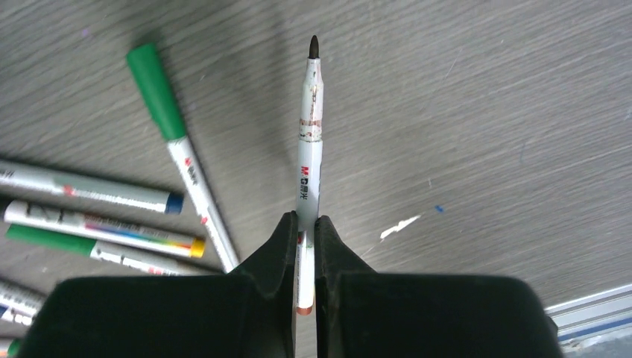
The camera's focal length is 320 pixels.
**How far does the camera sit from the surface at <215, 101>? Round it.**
About 15 cm from the camera.

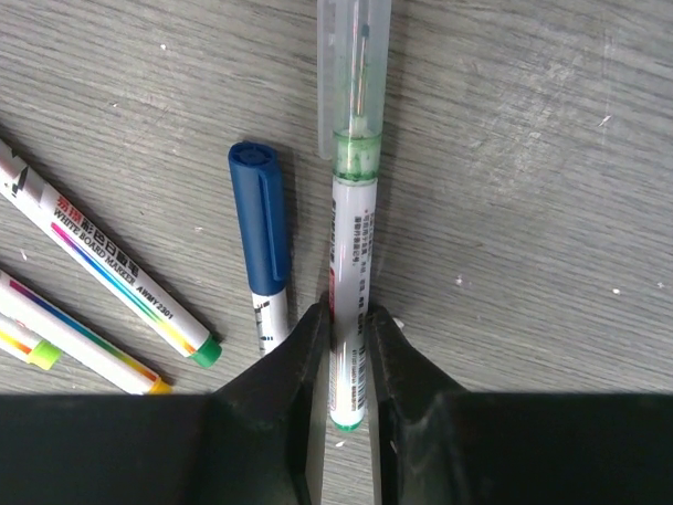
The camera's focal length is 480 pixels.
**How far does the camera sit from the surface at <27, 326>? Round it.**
About 16 cm from the camera.

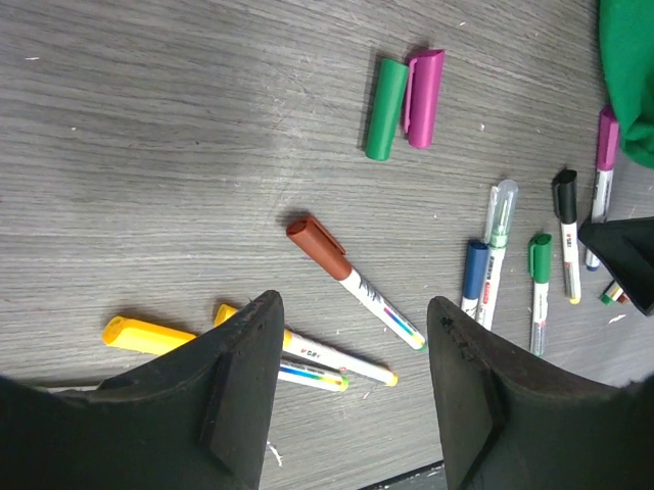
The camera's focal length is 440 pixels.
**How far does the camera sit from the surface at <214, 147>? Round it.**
About 17 cm from the camera.

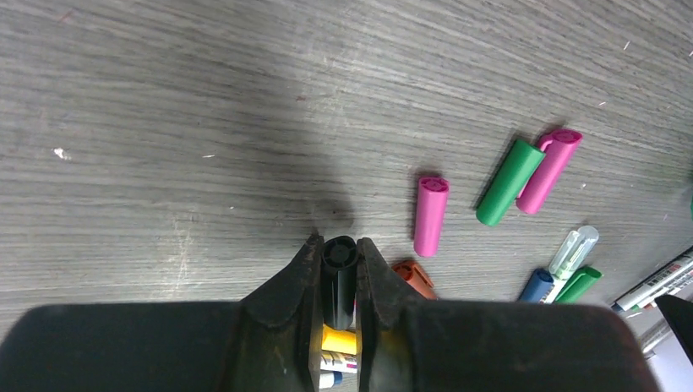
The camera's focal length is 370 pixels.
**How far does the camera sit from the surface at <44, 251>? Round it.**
About 11 cm from the camera.

